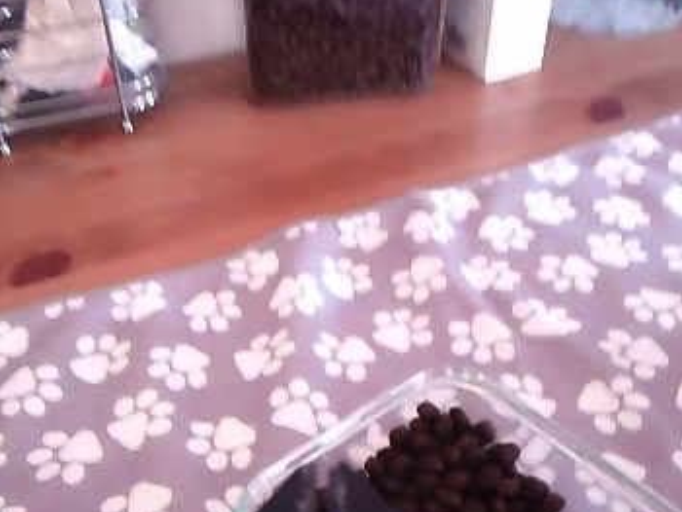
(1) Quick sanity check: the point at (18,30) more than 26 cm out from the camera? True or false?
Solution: true
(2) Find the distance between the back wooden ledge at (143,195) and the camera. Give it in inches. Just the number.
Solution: 22.1
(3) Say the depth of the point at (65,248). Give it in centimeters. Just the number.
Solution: 51.6
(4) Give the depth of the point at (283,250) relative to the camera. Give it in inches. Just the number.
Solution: 19.7
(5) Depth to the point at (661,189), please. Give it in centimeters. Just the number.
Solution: 56.1
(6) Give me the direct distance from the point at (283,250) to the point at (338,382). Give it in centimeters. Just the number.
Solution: 10.5
